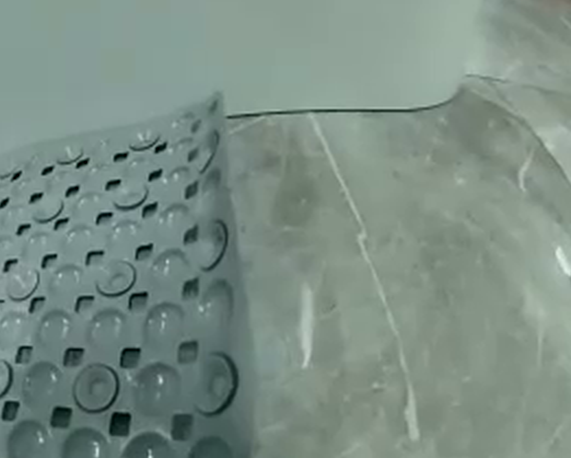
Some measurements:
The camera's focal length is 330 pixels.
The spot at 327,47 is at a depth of 0.209 metres.
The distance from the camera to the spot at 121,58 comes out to 0.191 metres.
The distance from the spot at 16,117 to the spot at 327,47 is 0.217 metres.
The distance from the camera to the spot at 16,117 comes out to 0.196 metres.
